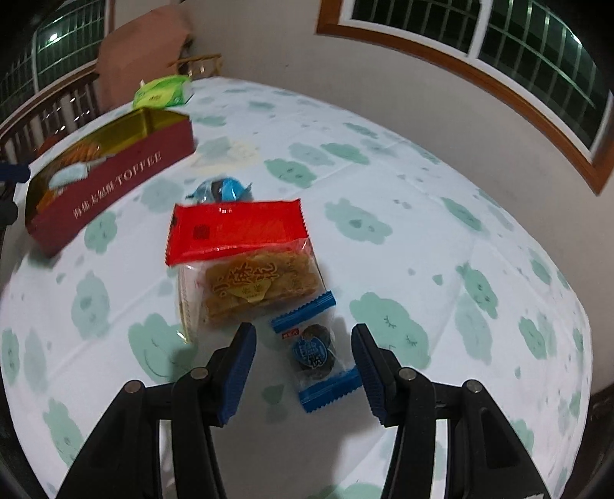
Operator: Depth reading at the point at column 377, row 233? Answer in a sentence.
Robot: It's about 20.6cm away.
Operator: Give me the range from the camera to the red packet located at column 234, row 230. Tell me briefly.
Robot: Looks like 16.8cm.
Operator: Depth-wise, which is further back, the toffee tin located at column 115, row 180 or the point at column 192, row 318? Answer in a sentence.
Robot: The toffee tin located at column 115, row 180 is farther.
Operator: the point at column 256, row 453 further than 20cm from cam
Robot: No
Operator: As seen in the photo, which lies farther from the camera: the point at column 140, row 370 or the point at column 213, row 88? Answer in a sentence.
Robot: The point at column 213, row 88 is further away.
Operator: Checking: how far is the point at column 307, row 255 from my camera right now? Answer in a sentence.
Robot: I'd say 15.4cm.
